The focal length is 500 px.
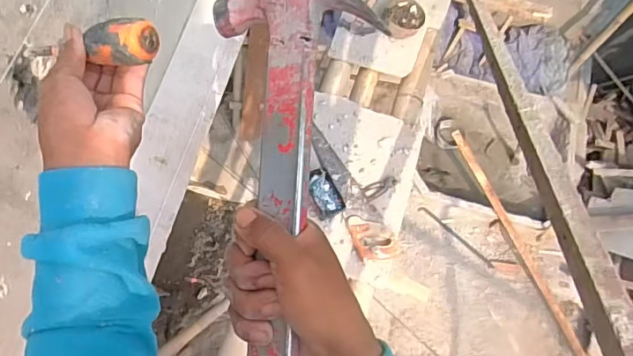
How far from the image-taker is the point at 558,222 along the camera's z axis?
77.2 cm

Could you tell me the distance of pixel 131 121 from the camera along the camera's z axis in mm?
363

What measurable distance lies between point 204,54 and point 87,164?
50.2 centimetres

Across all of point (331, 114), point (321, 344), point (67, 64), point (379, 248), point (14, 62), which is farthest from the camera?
point (331, 114)

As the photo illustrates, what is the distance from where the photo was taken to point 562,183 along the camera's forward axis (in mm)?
800

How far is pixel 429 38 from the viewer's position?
5.504ft

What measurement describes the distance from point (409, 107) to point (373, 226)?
0.42m

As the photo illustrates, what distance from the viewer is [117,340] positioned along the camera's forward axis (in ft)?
1.02

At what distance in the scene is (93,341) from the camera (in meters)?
0.30

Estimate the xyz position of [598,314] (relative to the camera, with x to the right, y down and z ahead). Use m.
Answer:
(0.324, 0.158, 0.617)

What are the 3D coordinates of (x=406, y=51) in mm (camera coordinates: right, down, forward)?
(287, -407, 1653)

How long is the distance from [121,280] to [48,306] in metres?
0.05

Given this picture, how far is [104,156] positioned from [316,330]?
0.604 ft

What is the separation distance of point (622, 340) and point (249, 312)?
17.88 inches

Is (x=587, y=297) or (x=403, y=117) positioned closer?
(x=587, y=297)

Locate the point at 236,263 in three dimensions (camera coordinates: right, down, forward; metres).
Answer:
(-0.054, 0.058, 0.336)

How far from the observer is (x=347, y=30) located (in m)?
1.67

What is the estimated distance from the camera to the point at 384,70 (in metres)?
1.64

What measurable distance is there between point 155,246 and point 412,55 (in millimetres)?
1192

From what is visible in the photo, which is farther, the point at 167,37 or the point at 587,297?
the point at 167,37

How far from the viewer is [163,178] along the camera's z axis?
0.73m

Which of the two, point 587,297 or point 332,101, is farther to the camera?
point 332,101

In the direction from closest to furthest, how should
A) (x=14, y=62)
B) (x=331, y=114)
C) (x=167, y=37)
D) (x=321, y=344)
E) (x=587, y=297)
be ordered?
(x=321, y=344) < (x=14, y=62) < (x=587, y=297) < (x=167, y=37) < (x=331, y=114)
